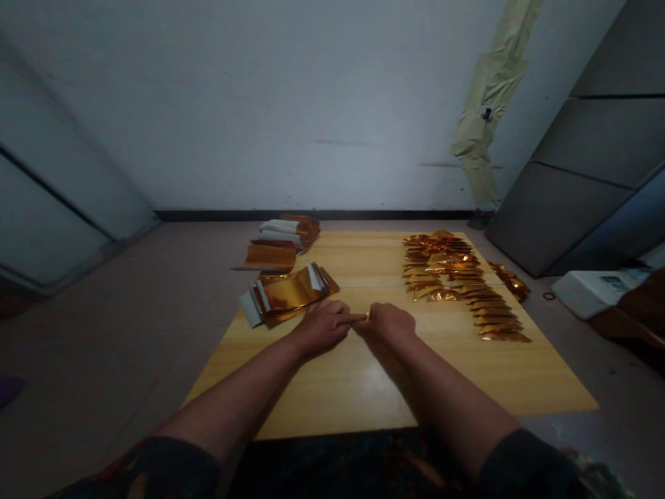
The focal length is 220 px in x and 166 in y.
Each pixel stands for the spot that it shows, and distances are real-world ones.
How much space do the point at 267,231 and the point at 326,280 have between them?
0.248 meters

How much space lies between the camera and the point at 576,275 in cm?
85.4

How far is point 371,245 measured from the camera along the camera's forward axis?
0.648m

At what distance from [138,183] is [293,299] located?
6.734 ft

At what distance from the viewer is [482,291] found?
1.466 feet

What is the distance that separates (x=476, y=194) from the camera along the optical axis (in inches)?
60.83

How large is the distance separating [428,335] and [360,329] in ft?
0.430

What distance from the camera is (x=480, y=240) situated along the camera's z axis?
1382 mm

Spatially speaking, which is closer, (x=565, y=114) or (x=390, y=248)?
(x=390, y=248)

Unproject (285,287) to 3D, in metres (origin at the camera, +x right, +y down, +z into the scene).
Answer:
(-0.094, 0.105, 0.503)

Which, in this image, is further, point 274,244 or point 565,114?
point 565,114

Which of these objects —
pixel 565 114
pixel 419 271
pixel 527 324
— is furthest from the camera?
pixel 565 114

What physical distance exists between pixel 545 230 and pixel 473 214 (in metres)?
0.623

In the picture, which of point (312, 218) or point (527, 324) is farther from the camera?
point (312, 218)

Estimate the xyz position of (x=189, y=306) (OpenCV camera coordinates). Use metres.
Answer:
(-0.739, 0.405, 1.409)

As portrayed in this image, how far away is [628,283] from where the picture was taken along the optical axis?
74.1 cm

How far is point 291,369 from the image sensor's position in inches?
13.95

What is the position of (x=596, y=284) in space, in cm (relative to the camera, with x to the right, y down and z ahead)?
(124.7, 22.9, 77.6)

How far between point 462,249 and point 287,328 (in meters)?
0.520

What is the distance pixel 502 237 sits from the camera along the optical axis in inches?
48.36

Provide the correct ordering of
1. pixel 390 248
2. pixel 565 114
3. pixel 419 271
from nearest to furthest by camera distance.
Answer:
pixel 419 271 < pixel 390 248 < pixel 565 114

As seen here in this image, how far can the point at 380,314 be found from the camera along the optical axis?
0.367 meters

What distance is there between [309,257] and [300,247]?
0.044 meters
